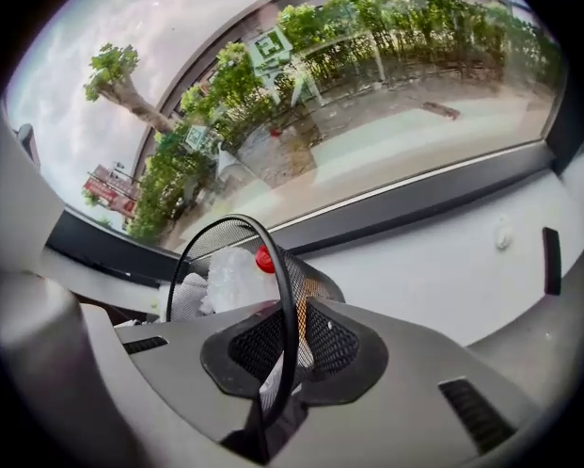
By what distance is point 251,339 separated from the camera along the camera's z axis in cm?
6.7

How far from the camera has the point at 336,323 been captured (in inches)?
2.82

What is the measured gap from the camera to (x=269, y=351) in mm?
81

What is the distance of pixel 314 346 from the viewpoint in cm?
9.2

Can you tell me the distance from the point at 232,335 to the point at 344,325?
2.26 inches

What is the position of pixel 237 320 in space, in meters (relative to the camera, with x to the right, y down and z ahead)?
(-0.031, 0.049, 0.071)

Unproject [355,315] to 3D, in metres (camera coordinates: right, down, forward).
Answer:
(0.037, 0.048, 0.073)

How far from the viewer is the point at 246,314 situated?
0.08m

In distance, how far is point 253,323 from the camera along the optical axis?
0.07 meters

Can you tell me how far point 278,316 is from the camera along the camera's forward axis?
3.69 inches

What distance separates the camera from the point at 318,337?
8.7cm

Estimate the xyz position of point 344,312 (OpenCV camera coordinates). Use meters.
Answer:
(0.032, 0.049, 0.079)

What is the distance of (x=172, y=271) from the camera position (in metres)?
0.48
